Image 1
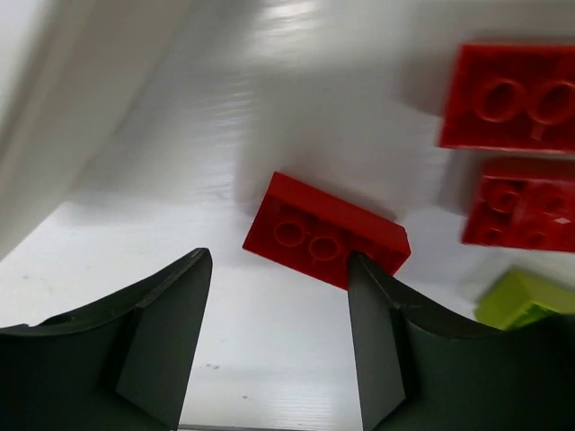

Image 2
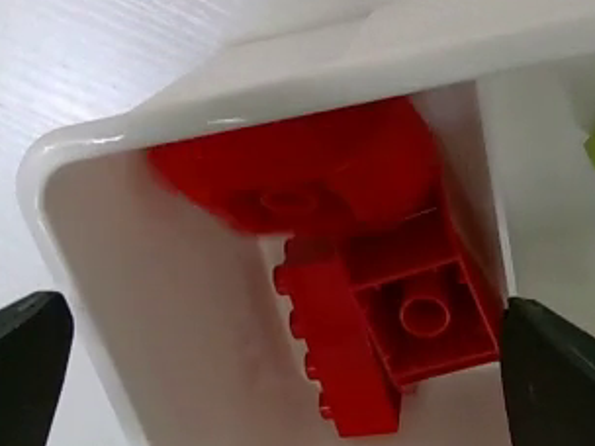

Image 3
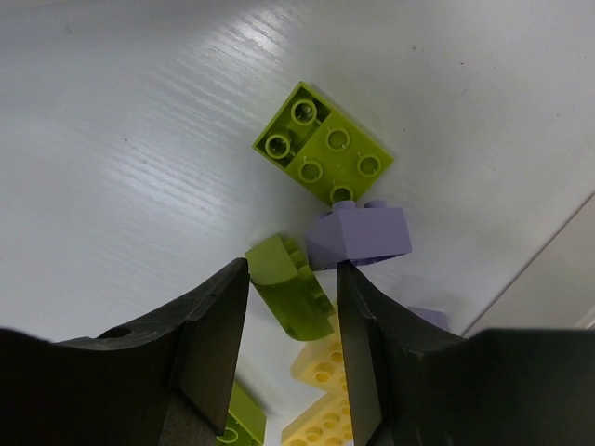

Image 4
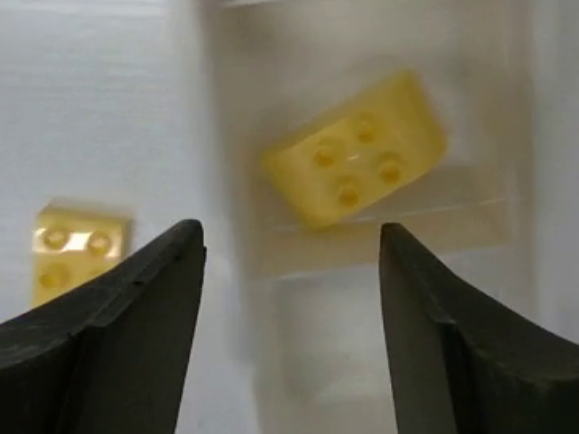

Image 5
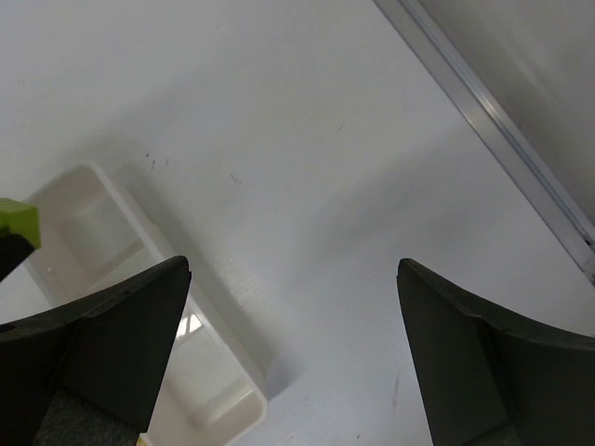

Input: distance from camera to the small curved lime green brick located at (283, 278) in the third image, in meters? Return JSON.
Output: {"value_m": 0.140}
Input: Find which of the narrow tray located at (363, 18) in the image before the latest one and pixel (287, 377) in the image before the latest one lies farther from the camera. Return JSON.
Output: {"value": "pixel (287, 377) in the image before the latest one"}
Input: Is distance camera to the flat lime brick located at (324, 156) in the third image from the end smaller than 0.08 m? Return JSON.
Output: {"value": false}
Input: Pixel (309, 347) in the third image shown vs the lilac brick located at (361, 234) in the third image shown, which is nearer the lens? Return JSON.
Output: {"value": "lilac brick located at (361, 234) in the third image shown"}
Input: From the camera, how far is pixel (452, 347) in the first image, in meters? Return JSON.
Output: {"value_m": 0.046}
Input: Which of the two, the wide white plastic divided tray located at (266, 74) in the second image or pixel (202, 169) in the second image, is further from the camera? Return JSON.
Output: {"value": "pixel (202, 169) in the second image"}
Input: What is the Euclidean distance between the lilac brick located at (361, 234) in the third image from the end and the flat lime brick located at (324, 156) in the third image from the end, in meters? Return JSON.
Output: {"value_m": 0.033}
